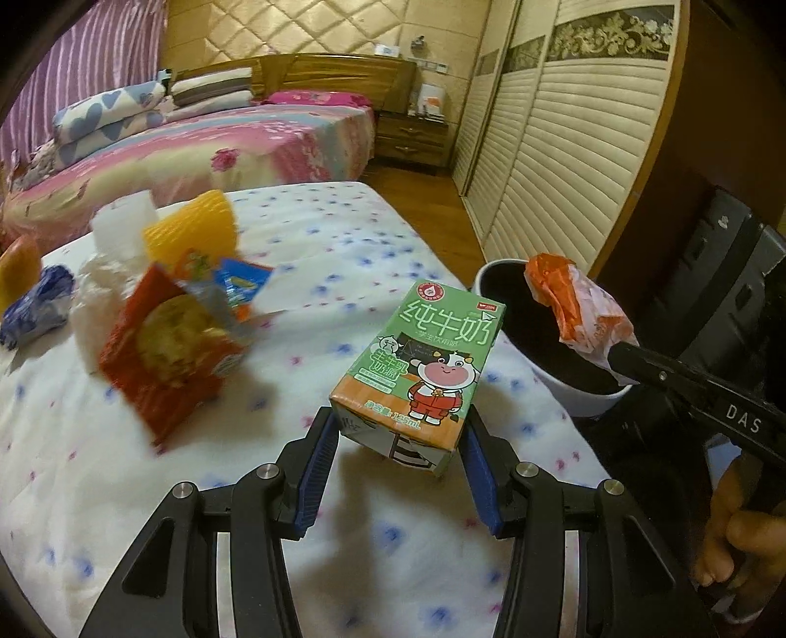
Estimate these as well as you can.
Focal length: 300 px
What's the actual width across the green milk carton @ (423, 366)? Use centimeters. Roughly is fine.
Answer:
5cm
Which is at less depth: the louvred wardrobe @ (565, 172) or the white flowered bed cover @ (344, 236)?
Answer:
the white flowered bed cover
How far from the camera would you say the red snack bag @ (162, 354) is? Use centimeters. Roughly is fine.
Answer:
11cm
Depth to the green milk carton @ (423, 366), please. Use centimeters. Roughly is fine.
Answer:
11cm
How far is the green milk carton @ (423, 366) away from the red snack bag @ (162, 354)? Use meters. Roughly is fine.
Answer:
0.12m
